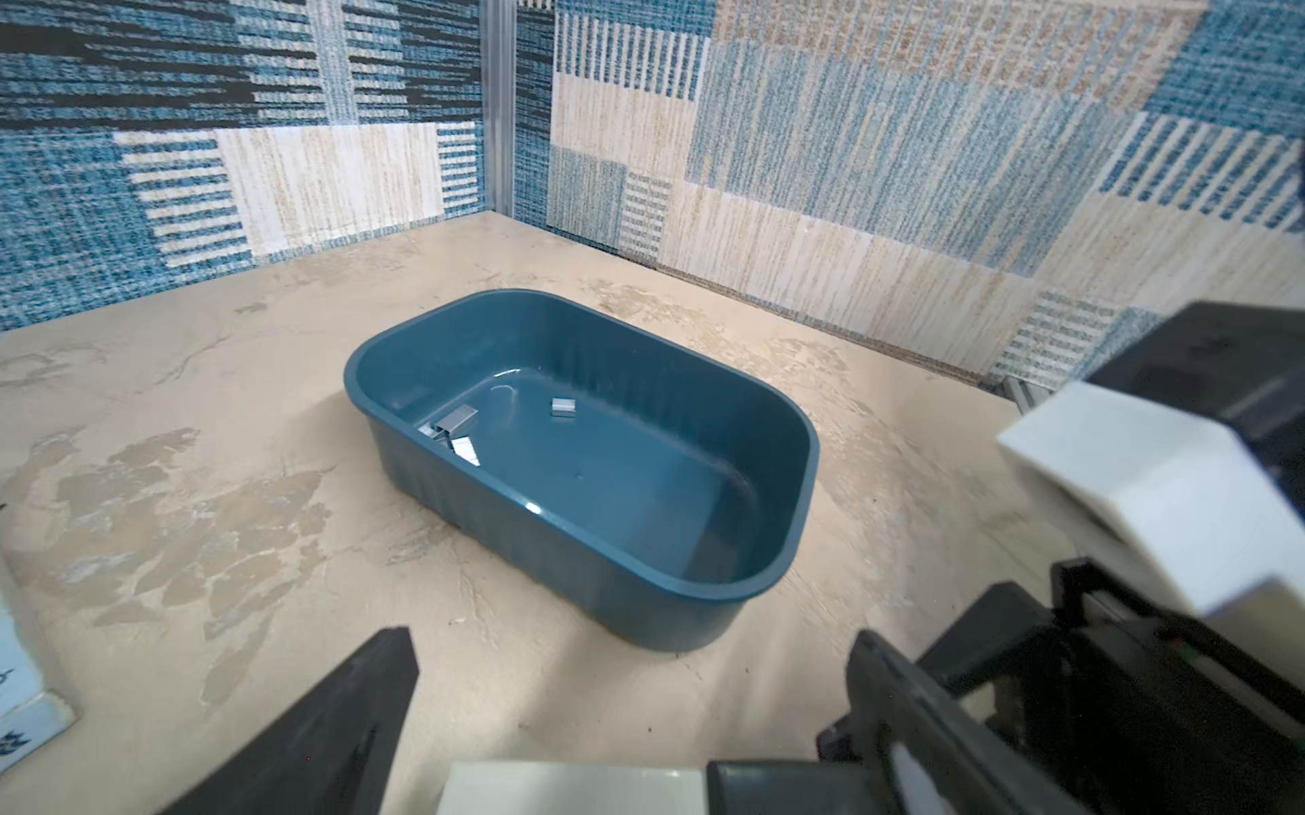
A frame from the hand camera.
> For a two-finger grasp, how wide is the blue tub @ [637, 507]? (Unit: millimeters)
about 163 mm
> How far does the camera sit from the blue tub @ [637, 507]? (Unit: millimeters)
about 279 mm
